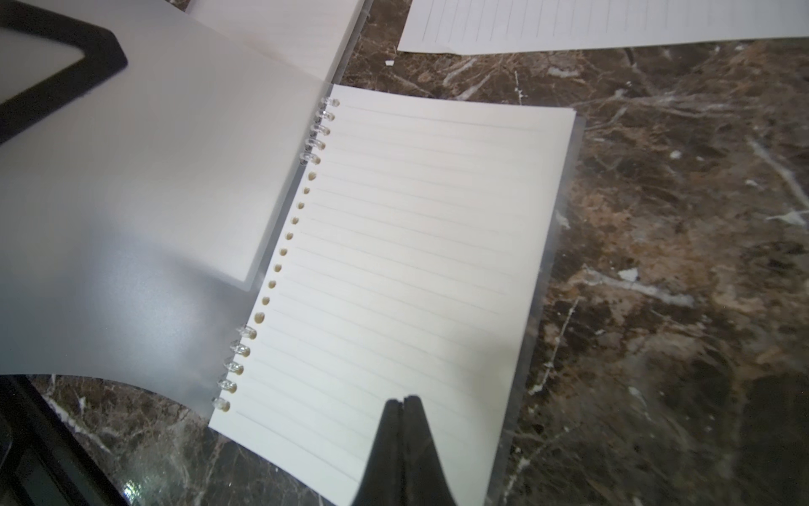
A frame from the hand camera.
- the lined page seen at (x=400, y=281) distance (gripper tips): 7 centimeters.
